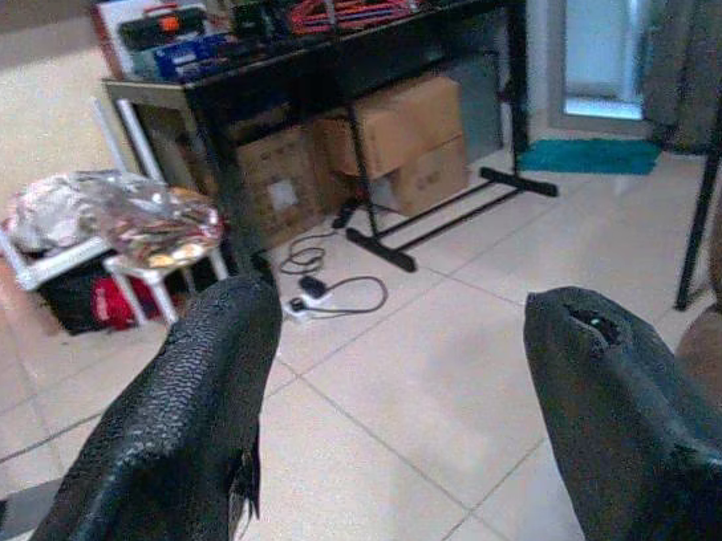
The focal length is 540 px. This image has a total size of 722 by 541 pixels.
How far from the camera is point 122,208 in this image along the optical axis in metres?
1.426

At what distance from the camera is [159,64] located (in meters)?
1.598

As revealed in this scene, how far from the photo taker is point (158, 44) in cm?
165.6

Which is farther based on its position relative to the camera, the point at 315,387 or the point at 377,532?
the point at 315,387

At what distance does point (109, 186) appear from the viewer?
1473mm

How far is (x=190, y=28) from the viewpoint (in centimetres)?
168.3

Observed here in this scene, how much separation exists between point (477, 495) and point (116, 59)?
5.454ft

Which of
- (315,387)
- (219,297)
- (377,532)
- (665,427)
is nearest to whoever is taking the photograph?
(665,427)

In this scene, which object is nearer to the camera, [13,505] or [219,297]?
[219,297]

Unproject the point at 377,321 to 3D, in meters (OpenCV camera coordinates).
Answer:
(0.047, 0.138, 1.478)

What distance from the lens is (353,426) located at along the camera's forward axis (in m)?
1.182

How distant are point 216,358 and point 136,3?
6.326ft

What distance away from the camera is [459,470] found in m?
1.044

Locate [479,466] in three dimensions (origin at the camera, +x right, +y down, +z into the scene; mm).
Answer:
(229, 376, 1042)

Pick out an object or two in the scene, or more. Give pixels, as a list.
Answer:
- black worktop (369, 49)

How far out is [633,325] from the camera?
0.083 m

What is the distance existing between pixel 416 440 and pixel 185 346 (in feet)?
3.647

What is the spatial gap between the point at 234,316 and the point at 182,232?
57.41 inches
